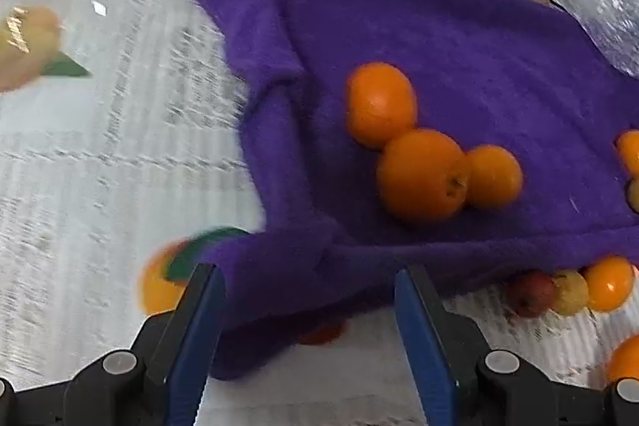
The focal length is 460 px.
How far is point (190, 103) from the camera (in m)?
0.222
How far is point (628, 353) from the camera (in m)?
0.159
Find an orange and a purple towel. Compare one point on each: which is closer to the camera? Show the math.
Orange: at (422, 175), depth ≈ 18.2 cm
Purple towel: at (500, 68), depth ≈ 30.5 cm
Compare the depths: 18.2 < 30.5
Closer: orange
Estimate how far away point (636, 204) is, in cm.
25.3
